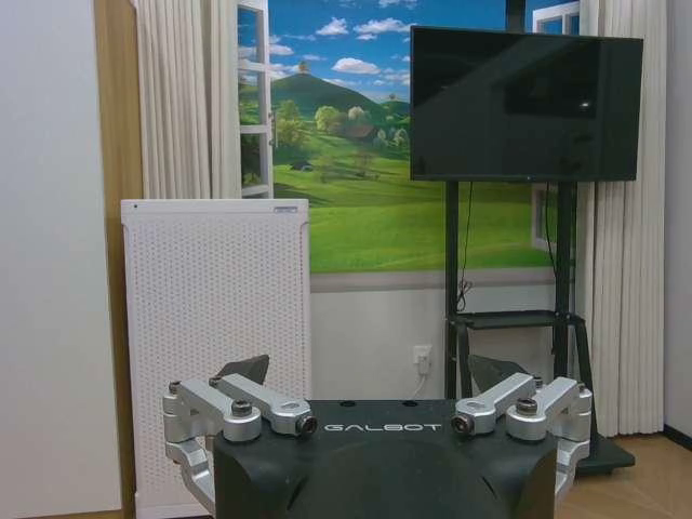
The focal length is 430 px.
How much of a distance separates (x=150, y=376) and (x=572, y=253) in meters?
1.837

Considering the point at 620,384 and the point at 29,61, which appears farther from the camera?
the point at 620,384

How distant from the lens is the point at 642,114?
1.828 meters

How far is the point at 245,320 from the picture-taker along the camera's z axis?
4.391ft

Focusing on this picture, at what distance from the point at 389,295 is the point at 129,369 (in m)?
1.072

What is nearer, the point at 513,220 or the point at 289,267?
the point at 289,267

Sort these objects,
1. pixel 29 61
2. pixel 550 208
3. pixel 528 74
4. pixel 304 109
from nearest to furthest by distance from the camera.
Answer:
pixel 29 61 → pixel 528 74 → pixel 304 109 → pixel 550 208

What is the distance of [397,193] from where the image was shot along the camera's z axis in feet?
6.201

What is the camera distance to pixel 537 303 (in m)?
2.002

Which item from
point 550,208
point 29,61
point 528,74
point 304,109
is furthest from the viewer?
point 550,208

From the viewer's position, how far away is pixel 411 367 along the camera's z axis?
1.962 meters

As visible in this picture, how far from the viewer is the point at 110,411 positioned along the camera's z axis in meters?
1.339

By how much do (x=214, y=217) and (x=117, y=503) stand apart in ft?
3.217

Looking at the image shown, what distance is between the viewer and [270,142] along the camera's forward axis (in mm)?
1818

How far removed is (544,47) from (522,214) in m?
0.693

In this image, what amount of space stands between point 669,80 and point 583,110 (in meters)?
0.533

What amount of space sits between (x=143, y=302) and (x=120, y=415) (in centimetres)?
39.0

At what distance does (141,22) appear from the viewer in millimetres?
1594

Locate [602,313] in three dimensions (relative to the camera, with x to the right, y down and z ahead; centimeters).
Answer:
(113.3, 21.1, 187.6)

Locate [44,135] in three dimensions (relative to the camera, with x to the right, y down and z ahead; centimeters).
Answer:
(-90.0, -38.7, 125.9)

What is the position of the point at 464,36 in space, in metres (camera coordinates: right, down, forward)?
(0.439, -0.860, 1.586)

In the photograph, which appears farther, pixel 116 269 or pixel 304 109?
pixel 304 109

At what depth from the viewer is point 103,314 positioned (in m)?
1.313
